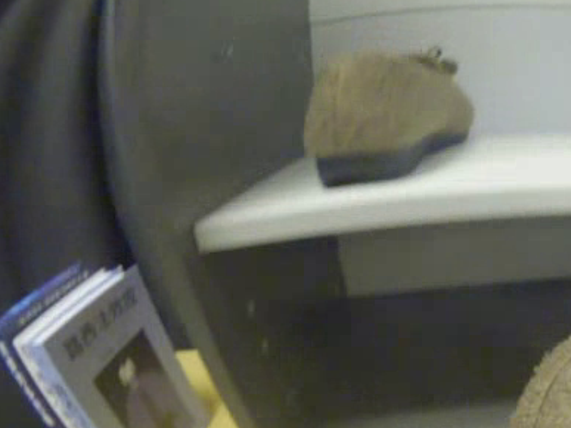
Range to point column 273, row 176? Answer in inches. I'd estimate 14.0 in.
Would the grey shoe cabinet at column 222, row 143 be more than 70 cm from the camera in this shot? no
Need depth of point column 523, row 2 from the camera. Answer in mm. 369 mm or so.
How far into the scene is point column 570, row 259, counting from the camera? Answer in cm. The depth is 48.5 cm.
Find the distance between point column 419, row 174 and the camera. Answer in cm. 24.6 cm from the camera.
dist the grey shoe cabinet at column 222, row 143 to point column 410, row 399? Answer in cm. About 26.3 cm.
